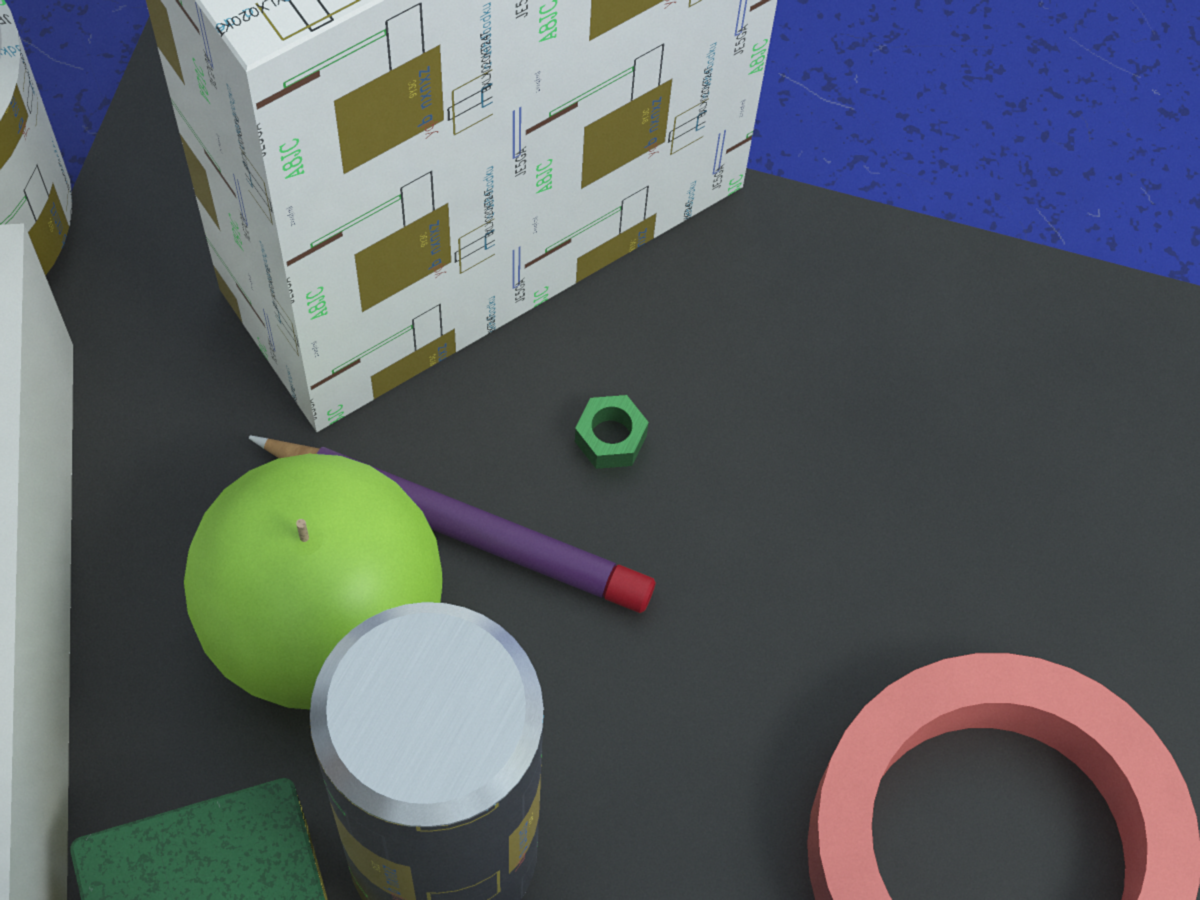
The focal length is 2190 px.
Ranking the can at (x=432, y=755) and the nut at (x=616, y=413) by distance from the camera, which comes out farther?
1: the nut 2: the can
1
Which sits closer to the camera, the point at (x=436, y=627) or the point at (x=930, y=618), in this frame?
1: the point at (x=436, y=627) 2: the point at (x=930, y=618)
1
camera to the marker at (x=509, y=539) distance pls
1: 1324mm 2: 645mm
2
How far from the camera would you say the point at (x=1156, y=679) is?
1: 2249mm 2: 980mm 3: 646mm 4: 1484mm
3
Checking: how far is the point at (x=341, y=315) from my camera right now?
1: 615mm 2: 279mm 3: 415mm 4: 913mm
1
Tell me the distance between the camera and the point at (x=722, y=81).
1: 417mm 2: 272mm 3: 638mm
3
